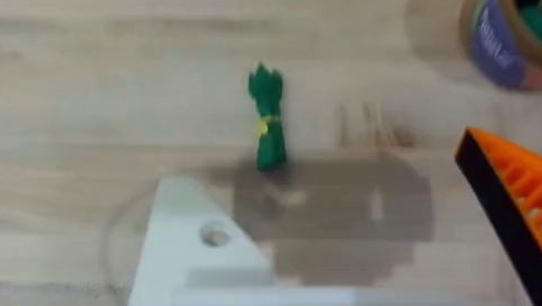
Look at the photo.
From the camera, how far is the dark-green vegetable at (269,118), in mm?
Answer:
405mm
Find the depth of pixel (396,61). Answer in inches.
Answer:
16.9in
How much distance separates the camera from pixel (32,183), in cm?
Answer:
40.7cm
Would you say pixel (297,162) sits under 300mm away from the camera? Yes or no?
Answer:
no
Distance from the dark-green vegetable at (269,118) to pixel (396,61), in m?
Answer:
0.149m
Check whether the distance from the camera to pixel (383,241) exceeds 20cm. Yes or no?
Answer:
yes
